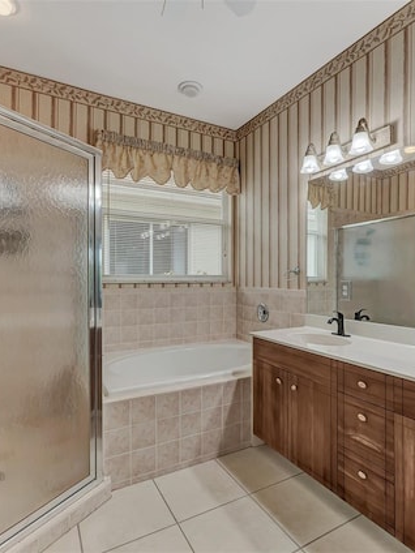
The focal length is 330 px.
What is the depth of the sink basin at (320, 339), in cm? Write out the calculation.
Opposite edges: (298, 338), (350, 342)
Physical size ≈ 33.7 cm
Size in pixels = √((350 - 298)² + (342 - 338)²) = 52 px
Depth = focal length · physical size / size in pixels = 330 · 33.7 / 52 = 213.9 cm
